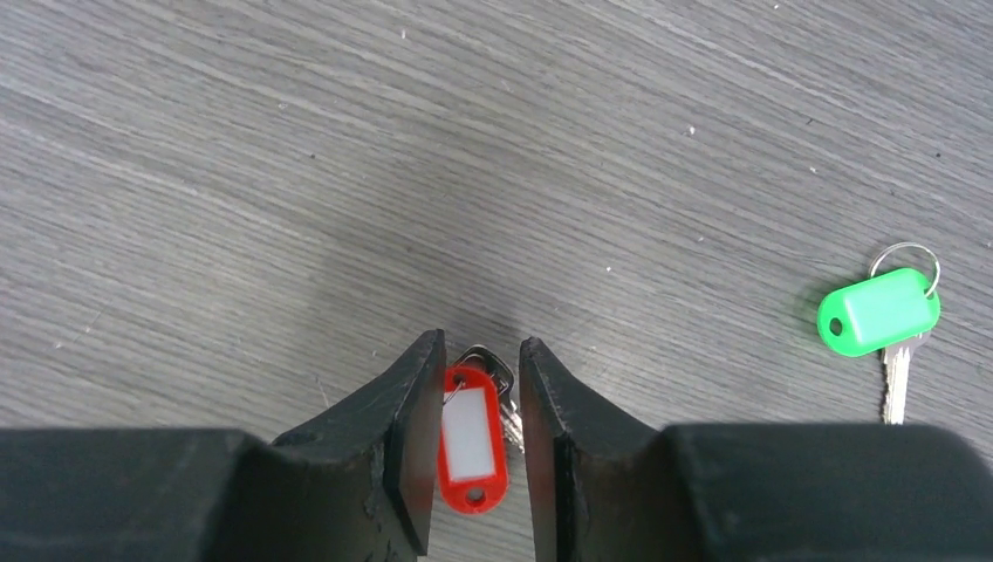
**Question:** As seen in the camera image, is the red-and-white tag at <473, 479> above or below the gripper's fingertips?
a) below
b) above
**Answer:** a) below

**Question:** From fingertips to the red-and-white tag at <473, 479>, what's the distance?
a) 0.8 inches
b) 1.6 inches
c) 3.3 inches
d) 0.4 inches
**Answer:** b) 1.6 inches

